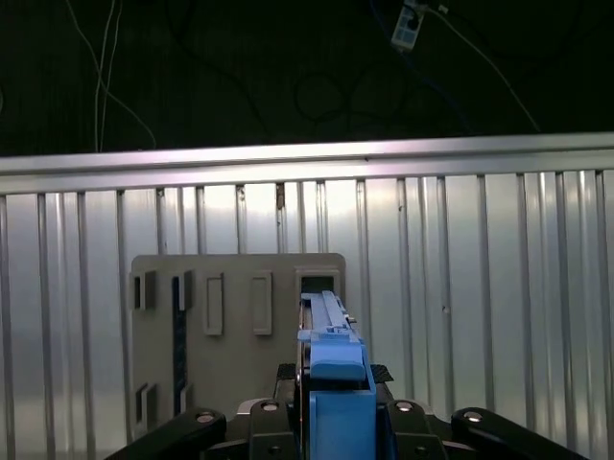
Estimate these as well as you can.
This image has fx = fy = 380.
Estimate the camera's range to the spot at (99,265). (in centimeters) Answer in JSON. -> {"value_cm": 37.6}
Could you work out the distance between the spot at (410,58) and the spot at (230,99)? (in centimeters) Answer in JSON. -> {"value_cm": 59.0}
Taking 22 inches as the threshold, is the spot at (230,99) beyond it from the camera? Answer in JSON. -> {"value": true}
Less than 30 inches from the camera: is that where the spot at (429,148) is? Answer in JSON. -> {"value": true}
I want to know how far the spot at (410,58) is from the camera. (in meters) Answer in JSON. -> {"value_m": 1.212}
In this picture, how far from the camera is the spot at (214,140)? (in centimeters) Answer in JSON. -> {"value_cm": 122.0}
